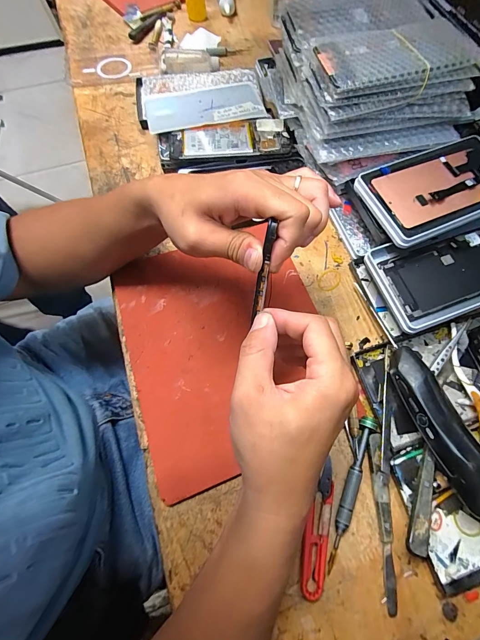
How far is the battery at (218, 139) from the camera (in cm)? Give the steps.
Opposite edges: (182, 143), (252, 138)
True span across the view ≈ 9.9 cm
Span in the image = sqrt((252 - 182)^2 + (143 - 138)^2) = 70 px
Focal length ≈ 320 px
Distance = focal length * true span / span in the image = 320 * 9.9 / 70 = 45.3 cm
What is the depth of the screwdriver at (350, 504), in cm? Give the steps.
Opposite edges: (368, 416), (328, 574)
True span across the view ≈ 14.6 cm
Span in the image = sqrt((368 - 328)^2 + (574 - 416)^2) = 163 px
Distance = focal length * true span / span in the image = 320 * 14.6 / 163 = 28.7 cm
